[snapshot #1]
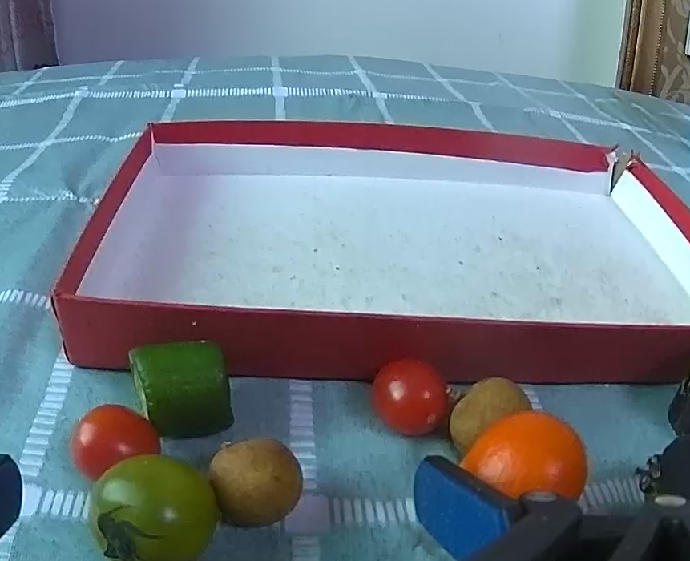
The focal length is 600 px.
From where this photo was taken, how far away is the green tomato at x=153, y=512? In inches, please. roughly 5.3 in
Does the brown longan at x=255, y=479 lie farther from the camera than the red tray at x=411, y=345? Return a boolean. false
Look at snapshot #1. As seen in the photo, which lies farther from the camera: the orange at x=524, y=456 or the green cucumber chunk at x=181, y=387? the green cucumber chunk
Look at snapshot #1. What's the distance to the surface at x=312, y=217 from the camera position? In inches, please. roughly 12.5 in
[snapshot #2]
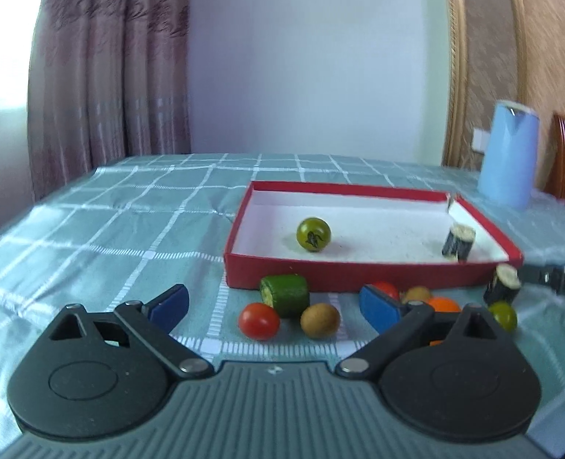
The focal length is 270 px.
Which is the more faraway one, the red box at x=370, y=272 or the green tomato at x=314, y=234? the green tomato
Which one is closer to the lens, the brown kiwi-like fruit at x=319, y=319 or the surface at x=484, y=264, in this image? the brown kiwi-like fruit at x=319, y=319
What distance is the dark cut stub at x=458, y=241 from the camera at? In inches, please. roughly 10.0 in
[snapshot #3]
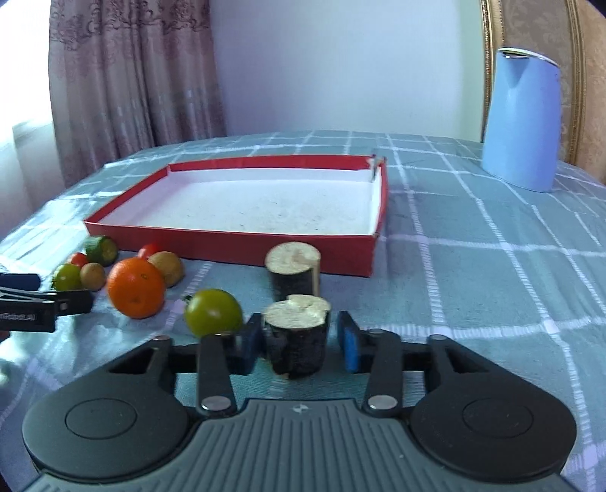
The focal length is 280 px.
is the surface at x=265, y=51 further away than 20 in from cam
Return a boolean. true
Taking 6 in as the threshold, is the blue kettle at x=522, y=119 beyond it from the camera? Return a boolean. true
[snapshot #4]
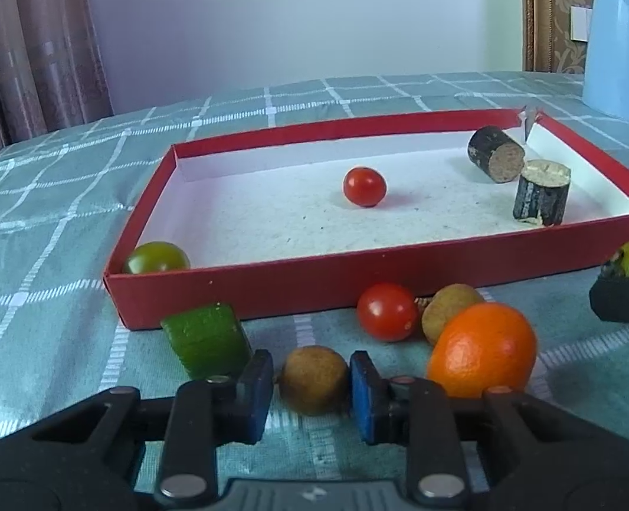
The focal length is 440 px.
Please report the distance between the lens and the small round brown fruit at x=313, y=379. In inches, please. roughly 5.6 in
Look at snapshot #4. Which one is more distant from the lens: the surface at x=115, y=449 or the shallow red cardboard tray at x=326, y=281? the shallow red cardboard tray at x=326, y=281
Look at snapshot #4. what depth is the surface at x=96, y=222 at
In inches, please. roughly 12.1 in
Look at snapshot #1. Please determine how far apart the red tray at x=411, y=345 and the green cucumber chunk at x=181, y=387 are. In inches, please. roughly 3.1 in
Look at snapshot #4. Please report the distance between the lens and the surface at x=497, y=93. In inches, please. roughly 20.7 in
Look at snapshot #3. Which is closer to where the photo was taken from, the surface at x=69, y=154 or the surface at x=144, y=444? the surface at x=144, y=444
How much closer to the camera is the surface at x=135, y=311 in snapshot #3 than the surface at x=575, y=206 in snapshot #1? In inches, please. 7.7 in
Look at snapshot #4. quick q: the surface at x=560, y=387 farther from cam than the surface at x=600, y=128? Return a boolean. false
